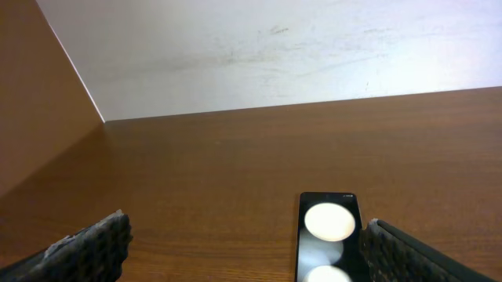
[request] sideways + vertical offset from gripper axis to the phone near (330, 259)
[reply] You'd move 81 mm right and 150 mm down.
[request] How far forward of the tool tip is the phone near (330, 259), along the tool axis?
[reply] It's 109 mm.
